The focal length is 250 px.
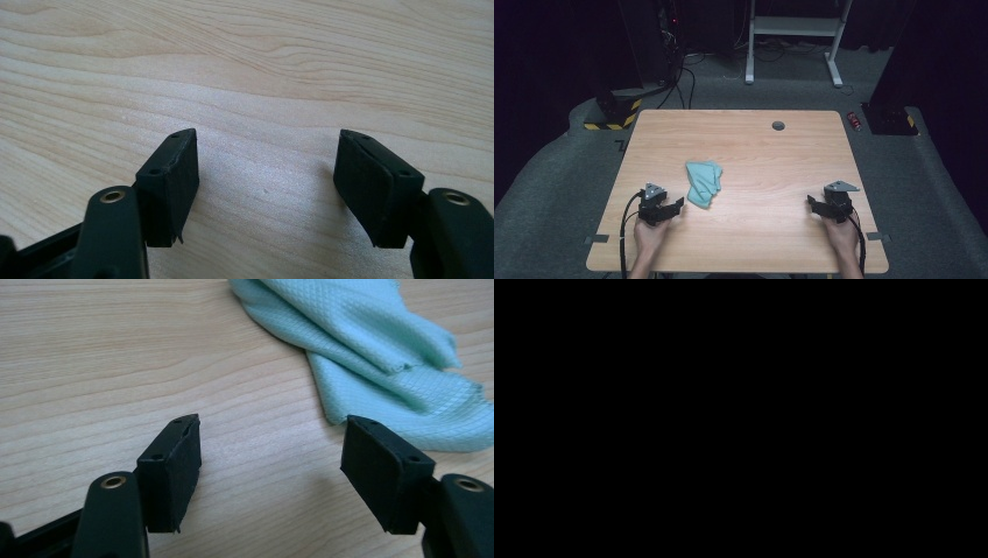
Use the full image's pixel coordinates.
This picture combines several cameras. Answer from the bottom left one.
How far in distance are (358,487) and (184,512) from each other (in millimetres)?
57

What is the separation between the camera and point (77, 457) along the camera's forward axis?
0.104 meters

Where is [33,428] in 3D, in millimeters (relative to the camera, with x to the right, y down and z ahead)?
(-93, 4, 109)

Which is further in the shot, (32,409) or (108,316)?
(108,316)

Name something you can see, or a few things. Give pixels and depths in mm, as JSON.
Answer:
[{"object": "cloth", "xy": [378, 353], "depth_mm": 132}]

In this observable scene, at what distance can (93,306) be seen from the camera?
15.4 centimetres

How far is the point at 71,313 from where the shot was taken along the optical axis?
0.489 ft

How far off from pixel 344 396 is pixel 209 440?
0.232 feet

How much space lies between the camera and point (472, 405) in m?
0.134

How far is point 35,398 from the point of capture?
0.117 metres

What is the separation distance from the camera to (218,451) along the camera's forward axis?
0.112 meters

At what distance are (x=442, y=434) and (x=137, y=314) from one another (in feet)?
0.595

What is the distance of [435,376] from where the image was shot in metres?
0.140

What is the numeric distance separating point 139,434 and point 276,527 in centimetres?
7.1

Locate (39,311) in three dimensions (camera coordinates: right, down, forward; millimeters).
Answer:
(-122, -62, 147)

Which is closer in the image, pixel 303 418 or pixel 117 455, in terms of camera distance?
pixel 117 455

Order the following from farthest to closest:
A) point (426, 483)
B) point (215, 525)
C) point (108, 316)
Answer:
point (108, 316) → point (215, 525) → point (426, 483)

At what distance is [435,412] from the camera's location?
0.438ft
